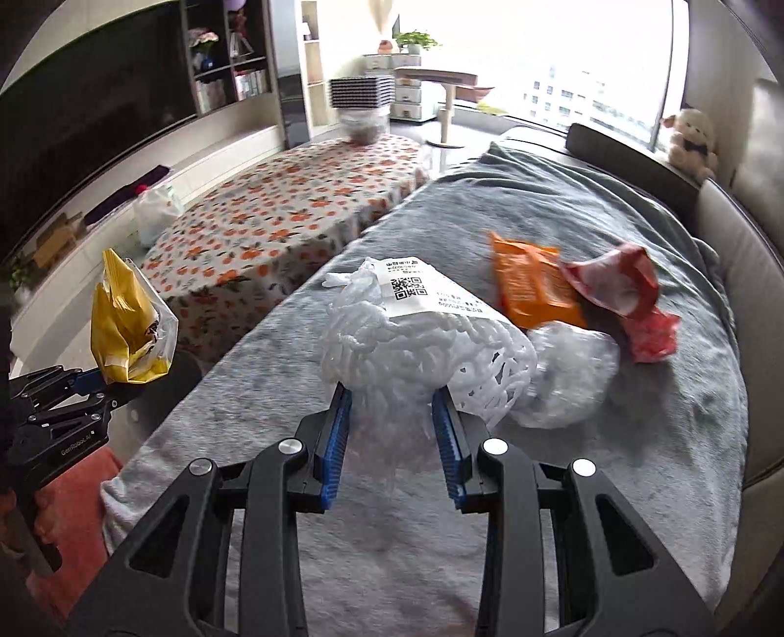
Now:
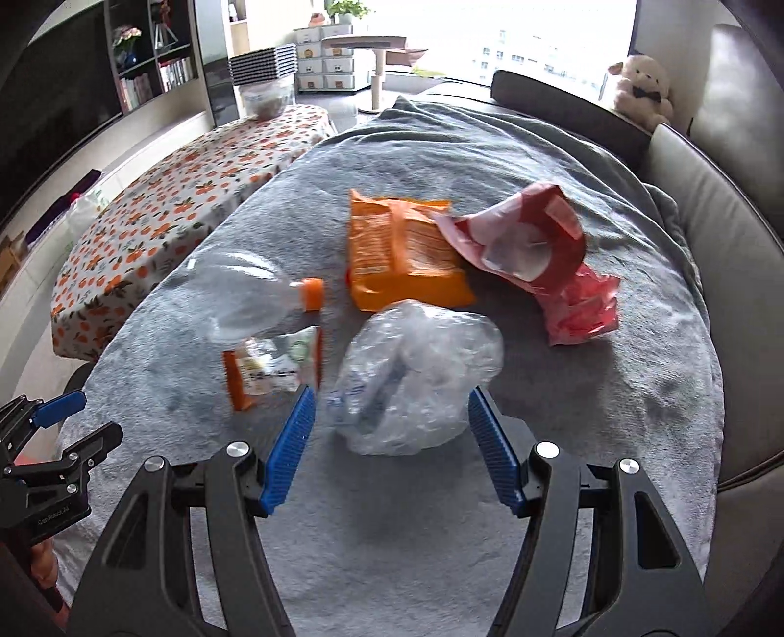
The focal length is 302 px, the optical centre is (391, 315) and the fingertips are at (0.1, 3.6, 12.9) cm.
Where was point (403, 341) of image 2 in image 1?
[557, 349]
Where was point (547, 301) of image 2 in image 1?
[632, 330]
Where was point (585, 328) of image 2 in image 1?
[657, 351]
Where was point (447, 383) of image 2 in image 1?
[586, 379]
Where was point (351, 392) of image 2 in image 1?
[529, 382]
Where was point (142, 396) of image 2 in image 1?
[309, 383]
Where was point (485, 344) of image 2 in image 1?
[606, 354]
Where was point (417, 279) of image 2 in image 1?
[554, 308]
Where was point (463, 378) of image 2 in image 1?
[596, 376]
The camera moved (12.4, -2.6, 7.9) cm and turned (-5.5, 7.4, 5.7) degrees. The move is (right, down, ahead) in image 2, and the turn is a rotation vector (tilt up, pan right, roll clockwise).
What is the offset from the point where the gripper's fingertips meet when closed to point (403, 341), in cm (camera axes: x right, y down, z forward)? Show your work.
In image 1: (557, 349)
Lens distortion: too large to triangulate
Estimated depth ≈ 21.6 cm
Right of the camera = (x - centre x) * depth / focal length = (403 - 391) * 21.6 / 302 = 0.9 cm
Down from the camera = (y - centre y) * depth / focal length = (341 - 315) * 21.6 / 302 = 1.9 cm
Offset = (right, down, depth) - fingertips = (0.9, 1.9, 21.6) - (0.1, 3.6, 12.9) = (0.8, -1.7, 8.7) cm
Between the fingers? no
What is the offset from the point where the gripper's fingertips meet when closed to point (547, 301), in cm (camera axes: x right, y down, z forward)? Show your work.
In image 1: (632, 330)
Lens distortion: too large to triangulate
Estimated depth ≈ 25.0 cm
Right of the camera ≈ 14.2 cm
Down from the camera ≈ -1.3 cm
Offset = (right, down, depth) - fingertips = (14.2, -1.3, 25.0) - (0.1, 3.6, 12.9) = (14.1, -4.9, 12.1) cm
Between the fingers? no
